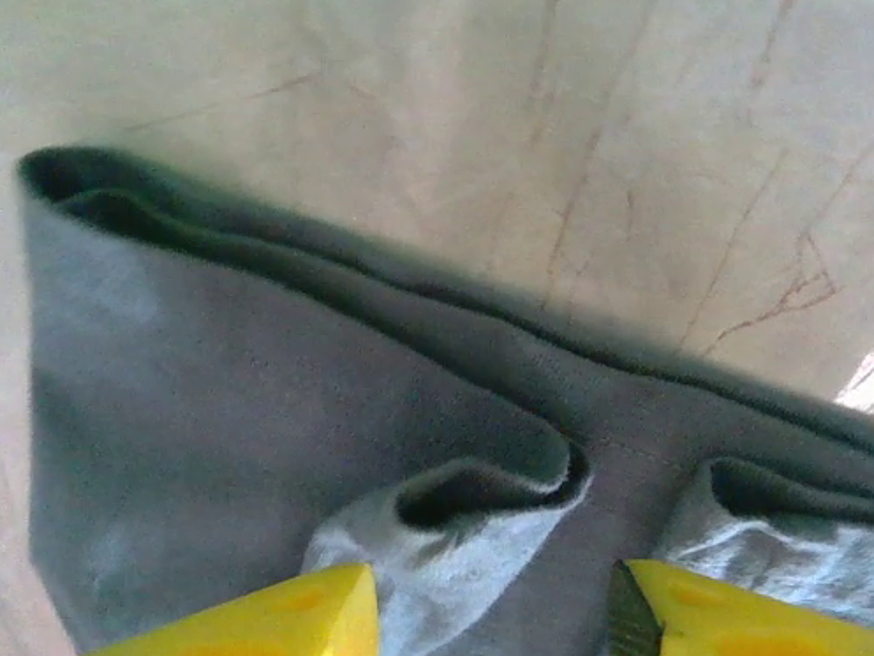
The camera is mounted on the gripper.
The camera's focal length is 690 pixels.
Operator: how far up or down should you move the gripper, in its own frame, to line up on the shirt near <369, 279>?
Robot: You'd move 3.3 centimeters up.
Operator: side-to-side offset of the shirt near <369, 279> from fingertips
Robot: About 1.9 centimeters left, I think.
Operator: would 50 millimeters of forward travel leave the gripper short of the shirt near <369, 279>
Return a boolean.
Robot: False
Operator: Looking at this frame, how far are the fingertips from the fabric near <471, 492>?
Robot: I'd put it at 1.7 centimeters.
